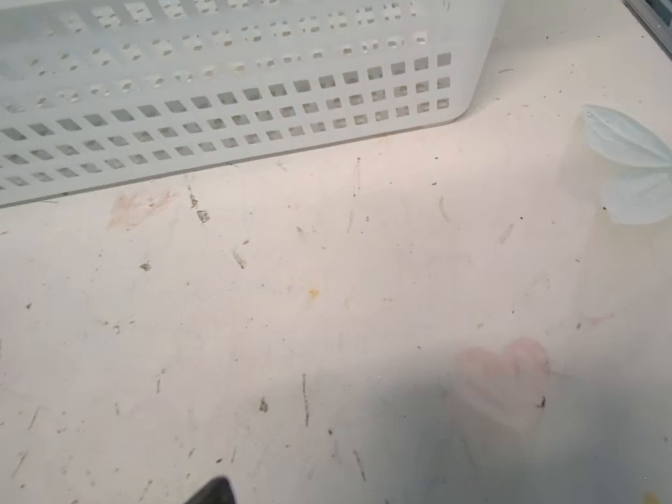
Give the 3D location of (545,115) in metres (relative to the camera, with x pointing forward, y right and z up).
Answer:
(0.229, 0.118, 0.073)

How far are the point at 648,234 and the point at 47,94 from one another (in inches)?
9.85

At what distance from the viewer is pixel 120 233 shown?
24.4 cm

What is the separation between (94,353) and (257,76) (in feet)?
0.402

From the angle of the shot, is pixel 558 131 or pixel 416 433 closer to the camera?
pixel 416 433

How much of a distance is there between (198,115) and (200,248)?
0.184 feet

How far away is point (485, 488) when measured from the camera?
0.462 feet

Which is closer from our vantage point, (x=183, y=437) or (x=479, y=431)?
(x=479, y=431)

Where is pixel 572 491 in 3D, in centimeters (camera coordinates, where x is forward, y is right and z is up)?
(13.2, 7.7, -7.3)

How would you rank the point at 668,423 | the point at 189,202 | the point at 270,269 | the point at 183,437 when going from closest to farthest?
1. the point at 668,423
2. the point at 183,437
3. the point at 270,269
4. the point at 189,202

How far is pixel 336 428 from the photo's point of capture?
16.5 cm

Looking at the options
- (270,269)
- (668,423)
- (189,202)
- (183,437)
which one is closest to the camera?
(668,423)

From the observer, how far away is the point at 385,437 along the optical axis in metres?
0.159

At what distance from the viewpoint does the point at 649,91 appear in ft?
0.728

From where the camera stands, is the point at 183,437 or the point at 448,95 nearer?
the point at 183,437

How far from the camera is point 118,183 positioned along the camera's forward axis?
265mm

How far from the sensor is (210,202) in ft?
0.798

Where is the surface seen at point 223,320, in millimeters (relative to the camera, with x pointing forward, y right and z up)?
(203, -43, -26)

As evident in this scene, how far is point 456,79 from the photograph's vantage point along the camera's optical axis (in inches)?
8.14

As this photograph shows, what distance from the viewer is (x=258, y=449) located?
0.553 ft

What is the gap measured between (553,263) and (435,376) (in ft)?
0.229

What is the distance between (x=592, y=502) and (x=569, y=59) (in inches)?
9.30

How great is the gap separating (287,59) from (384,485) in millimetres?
153
